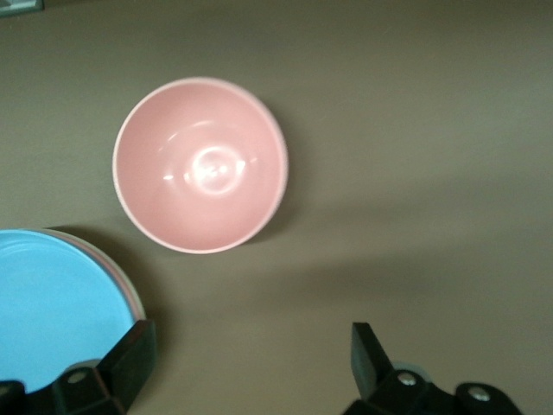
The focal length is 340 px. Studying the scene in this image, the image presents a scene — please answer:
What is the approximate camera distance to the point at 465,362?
320 mm

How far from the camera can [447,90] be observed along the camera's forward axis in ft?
1.004

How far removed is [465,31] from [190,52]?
253 mm

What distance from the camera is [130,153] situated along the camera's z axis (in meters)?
0.272

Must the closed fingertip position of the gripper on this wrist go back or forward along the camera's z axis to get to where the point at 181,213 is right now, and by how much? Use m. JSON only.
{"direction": "forward", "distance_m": 0.136}

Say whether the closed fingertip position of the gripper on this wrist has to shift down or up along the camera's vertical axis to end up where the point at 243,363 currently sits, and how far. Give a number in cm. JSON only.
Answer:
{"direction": "down", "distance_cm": 9.1}

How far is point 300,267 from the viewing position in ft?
1.046

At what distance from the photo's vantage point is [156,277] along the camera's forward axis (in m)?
0.322

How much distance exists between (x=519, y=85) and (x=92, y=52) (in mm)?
397

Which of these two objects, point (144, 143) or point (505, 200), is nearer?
point (144, 143)

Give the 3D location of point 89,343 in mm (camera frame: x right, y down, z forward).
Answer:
(-183, 130, 321)

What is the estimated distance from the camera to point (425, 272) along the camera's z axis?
0.316 m

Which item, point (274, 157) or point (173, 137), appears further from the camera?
point (173, 137)

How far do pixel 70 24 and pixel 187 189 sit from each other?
190mm

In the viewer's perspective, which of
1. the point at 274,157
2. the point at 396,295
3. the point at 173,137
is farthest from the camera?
the point at 396,295

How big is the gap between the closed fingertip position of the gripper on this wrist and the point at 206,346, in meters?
0.188

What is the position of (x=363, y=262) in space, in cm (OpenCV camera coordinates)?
(8.0, 5.1, 31.7)

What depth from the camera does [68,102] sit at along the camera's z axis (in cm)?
31.3

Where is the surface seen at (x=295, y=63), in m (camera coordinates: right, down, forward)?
(0.016, -0.134, 0.307)

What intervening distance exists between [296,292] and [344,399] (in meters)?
0.117

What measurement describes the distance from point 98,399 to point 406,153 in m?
0.294

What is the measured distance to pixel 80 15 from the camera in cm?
30.8

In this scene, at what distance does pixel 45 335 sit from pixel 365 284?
0.314m

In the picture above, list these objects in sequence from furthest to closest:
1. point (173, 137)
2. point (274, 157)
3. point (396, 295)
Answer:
point (396, 295), point (173, 137), point (274, 157)

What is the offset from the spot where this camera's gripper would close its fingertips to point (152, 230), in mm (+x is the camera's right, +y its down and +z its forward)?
(-93, -42, 112)

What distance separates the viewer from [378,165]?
0.311 meters
